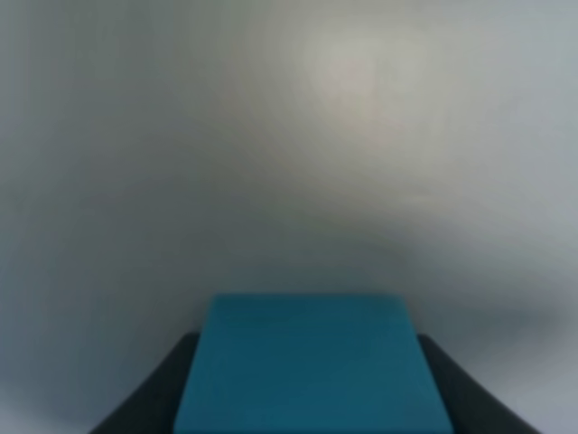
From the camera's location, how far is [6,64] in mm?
98

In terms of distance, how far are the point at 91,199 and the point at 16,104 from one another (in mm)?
21

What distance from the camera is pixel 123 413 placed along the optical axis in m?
0.09

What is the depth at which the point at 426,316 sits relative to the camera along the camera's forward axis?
120mm

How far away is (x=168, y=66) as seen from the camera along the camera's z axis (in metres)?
0.10

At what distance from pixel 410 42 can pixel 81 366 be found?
0.10 meters

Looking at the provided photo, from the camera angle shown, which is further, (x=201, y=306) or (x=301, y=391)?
(x=201, y=306)

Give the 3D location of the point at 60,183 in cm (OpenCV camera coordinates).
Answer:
(-4.5, -0.7, 10.6)

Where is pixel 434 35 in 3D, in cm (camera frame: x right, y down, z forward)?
(2.6, -3.4, 10.1)

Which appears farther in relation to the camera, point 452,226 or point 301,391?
point 452,226

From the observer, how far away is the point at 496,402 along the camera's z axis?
0.302ft

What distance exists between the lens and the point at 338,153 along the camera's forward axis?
0.352ft

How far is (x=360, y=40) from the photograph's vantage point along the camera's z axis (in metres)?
0.10

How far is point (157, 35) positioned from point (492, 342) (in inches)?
3.68

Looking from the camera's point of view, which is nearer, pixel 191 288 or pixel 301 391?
pixel 301 391

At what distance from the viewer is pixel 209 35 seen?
0.10m

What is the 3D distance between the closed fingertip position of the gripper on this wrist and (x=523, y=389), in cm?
5.0

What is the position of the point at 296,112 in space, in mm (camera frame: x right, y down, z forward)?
(1, -20, 104)

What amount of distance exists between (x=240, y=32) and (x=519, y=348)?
8.9cm

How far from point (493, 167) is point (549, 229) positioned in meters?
0.02

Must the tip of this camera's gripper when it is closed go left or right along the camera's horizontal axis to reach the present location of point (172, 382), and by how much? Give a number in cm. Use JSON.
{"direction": "left", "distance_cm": 2.5}

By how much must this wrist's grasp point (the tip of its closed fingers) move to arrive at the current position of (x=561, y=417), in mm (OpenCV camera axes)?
(59, 16, 5)

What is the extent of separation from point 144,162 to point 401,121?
0.164 ft

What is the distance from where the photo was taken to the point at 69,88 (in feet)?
0.33
